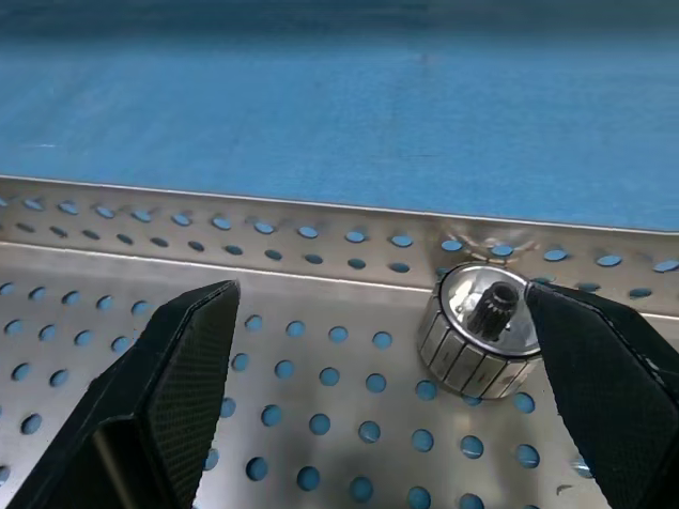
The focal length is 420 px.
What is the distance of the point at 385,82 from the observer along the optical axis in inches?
7.83

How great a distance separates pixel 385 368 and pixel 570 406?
0.054m

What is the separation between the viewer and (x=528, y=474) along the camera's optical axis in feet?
0.354

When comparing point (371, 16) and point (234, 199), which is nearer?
point (234, 199)

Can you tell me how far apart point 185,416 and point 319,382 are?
0.061 meters

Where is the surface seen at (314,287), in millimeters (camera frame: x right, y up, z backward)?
(-8, -11, -145)

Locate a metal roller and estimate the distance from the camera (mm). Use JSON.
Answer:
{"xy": [475, 328], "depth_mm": 113}

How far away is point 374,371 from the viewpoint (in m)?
0.126

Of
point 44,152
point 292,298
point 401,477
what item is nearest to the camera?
point 401,477

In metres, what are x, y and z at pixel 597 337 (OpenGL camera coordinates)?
(0.046, -0.015, -0.075)

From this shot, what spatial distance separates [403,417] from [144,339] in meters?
0.077

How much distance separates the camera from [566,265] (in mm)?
124

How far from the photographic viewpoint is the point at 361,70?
0.206m

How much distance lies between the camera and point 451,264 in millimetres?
132

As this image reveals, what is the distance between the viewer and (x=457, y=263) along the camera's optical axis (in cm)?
13.1

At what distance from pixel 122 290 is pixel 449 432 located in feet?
0.384

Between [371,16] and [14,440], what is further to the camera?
[371,16]

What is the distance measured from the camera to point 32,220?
0.153 metres
